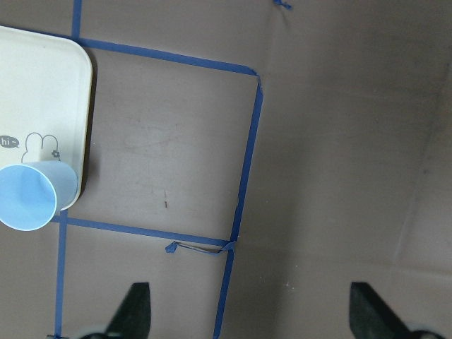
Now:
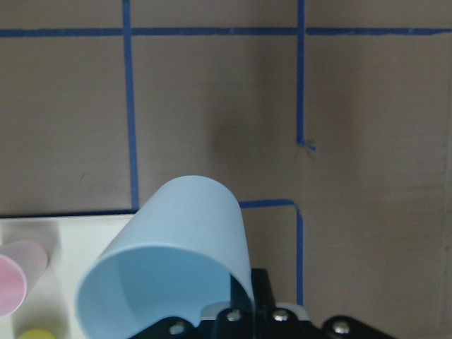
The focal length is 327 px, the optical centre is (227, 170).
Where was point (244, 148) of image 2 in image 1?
out of view
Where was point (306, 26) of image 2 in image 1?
out of view
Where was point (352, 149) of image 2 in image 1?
out of view
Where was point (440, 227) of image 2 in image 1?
out of view
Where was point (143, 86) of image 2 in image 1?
out of view
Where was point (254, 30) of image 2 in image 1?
out of view
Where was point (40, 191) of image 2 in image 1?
out of view
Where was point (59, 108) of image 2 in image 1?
out of view
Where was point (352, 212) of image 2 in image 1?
[365, 59]
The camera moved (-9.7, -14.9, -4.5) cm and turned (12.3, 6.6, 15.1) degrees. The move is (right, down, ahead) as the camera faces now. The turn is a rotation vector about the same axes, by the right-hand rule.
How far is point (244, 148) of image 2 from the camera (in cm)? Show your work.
In image 1: out of view, so can't triangulate
Estimated depth ≈ 48.0 cm
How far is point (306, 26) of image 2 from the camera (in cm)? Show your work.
In image 1: out of view, so can't triangulate
Estimated depth ≈ 47.6 cm
